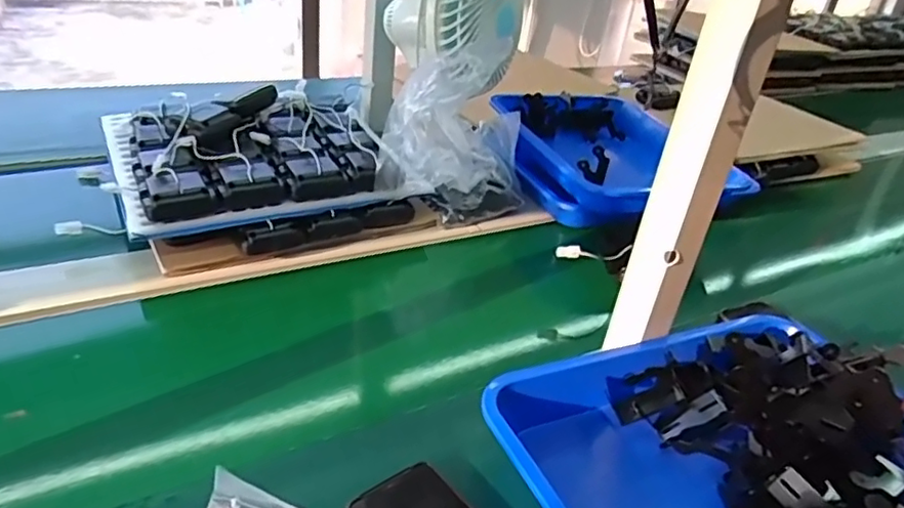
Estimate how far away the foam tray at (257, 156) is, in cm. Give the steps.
Opposite edges: (113, 184), (381, 141)
Physical span ≈ 34.1 cm
Span in the image = √((381 − 113)² + (184 − 141)²) = 271 px
Focal length ≈ 630 px
Depth = focal length × physical span / span in the image = 630 × 34.1 / 271 = 79.3 cm
